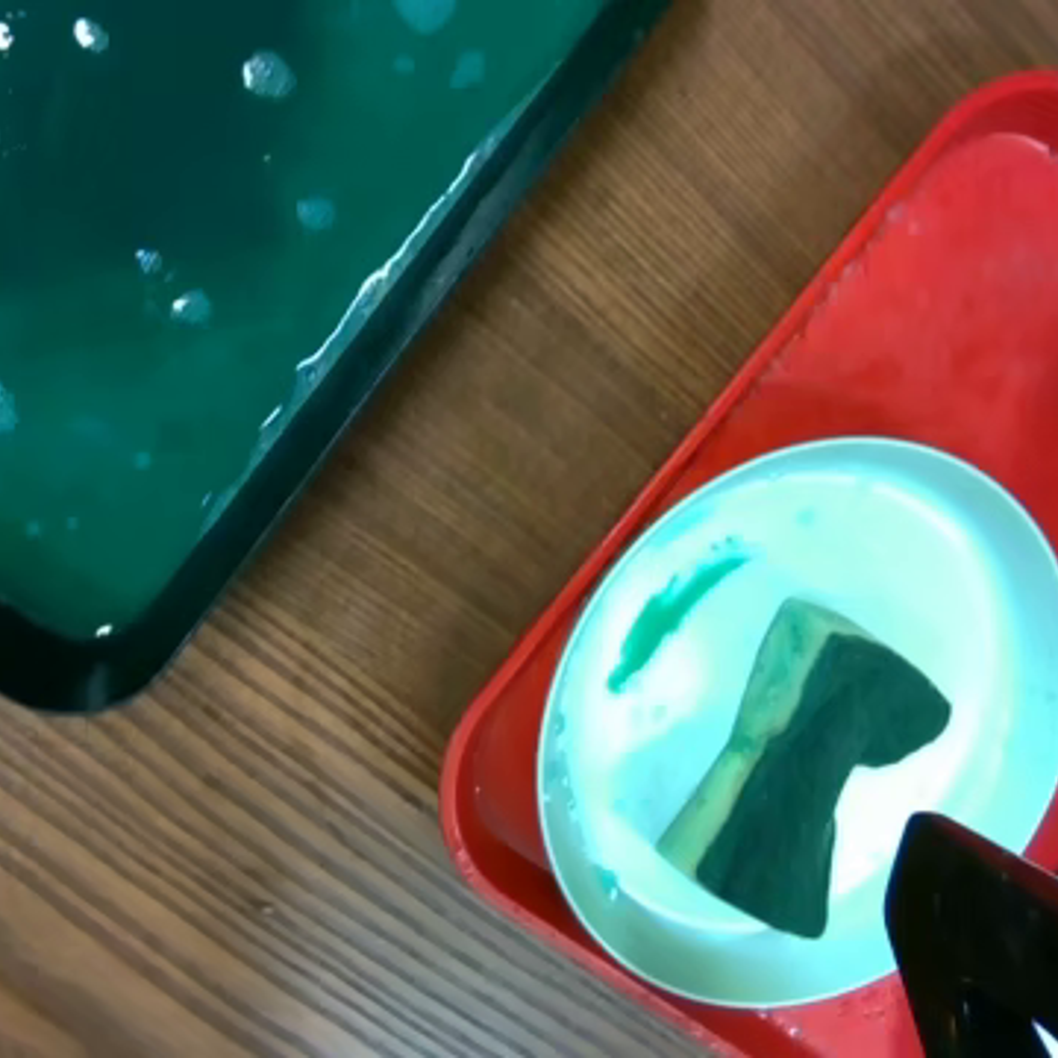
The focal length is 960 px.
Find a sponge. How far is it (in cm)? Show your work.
Location: (812, 750)
Opposite edges: (725, 898), (877, 643)
Size in pixels = sqrt((877 - 725)^2 + (898 - 643)^2) = 297 px
Physical size ≈ 8.7 cm
Depth = focal length * physical size / size in pixels = 960 * 8.7 / 297 = 28.1 cm
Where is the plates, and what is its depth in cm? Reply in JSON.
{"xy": [944, 559], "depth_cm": 30.8}
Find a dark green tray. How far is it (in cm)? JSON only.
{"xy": [63, 324], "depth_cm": 24.0}
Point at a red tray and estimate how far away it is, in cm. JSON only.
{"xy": [944, 295], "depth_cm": 29.2}
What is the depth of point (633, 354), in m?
0.276
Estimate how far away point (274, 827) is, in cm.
28.3
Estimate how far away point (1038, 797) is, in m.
0.314
